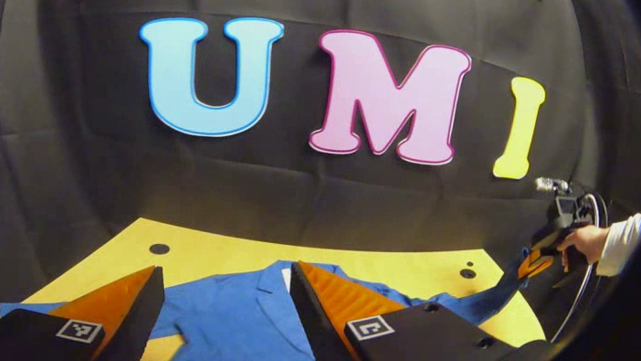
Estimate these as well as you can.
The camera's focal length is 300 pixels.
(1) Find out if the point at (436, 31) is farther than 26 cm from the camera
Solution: Yes.
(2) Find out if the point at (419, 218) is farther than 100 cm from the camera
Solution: No.
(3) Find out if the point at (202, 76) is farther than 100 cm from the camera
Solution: No.
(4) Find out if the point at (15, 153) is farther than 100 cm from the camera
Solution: No.
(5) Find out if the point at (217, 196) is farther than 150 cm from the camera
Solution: No.
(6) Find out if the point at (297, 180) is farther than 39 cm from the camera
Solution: Yes.
